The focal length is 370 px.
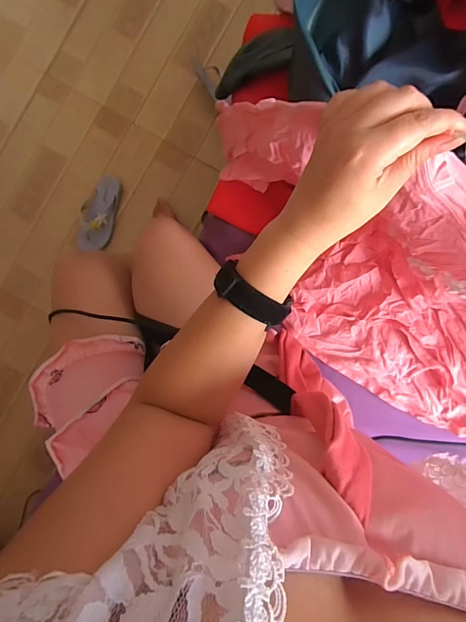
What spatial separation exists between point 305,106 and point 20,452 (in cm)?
112.2

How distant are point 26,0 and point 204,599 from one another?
144.5 cm

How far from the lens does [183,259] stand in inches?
20.92

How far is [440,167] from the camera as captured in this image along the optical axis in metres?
0.273

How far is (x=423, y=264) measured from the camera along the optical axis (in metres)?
0.399

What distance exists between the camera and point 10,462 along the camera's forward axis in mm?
1013

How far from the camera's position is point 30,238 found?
3.324 feet

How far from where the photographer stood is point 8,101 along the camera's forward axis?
1050 mm

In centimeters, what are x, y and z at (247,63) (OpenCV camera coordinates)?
(2.3, -39.7, 59.5)

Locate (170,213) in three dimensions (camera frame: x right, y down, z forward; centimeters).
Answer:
(-17.1, -26.6, 101.2)

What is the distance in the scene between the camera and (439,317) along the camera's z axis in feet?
1.709

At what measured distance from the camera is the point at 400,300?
0.523 metres

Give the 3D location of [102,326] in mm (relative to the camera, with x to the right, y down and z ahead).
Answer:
(-194, 24, 555)

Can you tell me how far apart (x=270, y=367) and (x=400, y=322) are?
207mm

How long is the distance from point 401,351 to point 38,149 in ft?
3.378

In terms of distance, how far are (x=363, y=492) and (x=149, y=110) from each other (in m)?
1.097

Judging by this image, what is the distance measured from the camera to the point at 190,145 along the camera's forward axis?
3.400 ft

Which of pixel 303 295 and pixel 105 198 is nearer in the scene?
pixel 303 295

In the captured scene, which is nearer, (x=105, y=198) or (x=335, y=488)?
(x=335, y=488)

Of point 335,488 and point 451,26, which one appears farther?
point 451,26

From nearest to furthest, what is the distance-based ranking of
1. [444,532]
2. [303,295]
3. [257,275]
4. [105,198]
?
[444,532]
[257,275]
[303,295]
[105,198]

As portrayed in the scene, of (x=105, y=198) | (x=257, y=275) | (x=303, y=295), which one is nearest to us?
(x=257, y=275)

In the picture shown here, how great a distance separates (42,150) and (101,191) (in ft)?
0.649
